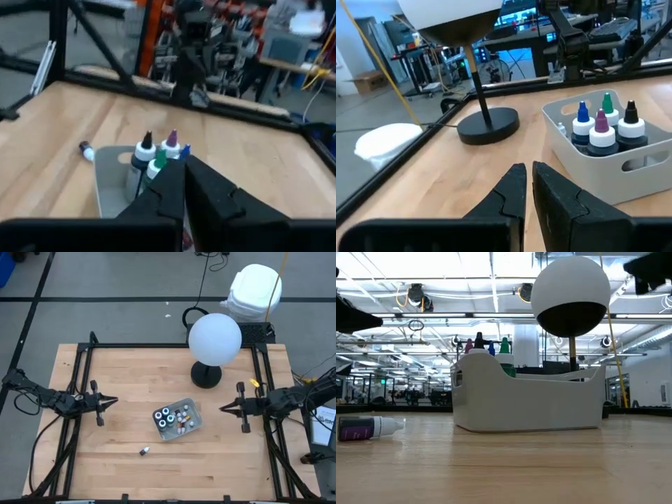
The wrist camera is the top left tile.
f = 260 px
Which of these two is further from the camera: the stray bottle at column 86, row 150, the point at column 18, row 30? point at column 18, row 30
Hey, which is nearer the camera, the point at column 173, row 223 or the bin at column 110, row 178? point at column 173, row 223
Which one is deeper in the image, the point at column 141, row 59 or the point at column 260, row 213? point at column 141, row 59
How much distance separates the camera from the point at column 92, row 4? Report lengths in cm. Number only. 313.0
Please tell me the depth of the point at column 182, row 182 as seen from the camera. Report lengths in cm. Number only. 8.0
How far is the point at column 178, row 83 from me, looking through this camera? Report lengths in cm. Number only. 71.0
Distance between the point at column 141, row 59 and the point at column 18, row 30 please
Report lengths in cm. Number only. 158.6
